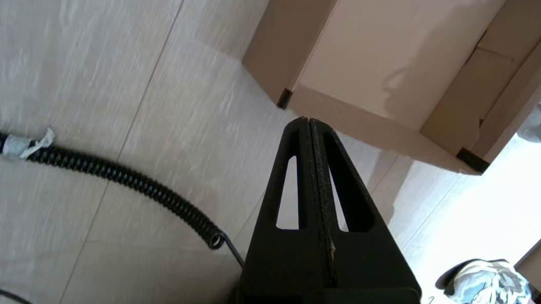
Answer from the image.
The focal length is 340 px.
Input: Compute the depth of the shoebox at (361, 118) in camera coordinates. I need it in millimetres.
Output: About 422 millimetres from the camera.
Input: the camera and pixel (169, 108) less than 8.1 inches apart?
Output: nope
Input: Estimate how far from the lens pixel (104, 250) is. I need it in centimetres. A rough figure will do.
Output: 44 centimetres.
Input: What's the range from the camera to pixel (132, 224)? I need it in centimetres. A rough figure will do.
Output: Somewhere near 44 centimetres.
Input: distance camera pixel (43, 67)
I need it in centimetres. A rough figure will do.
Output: The depth is 31 centimetres.
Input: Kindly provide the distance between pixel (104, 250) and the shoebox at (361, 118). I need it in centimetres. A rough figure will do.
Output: It comes to 37 centimetres.
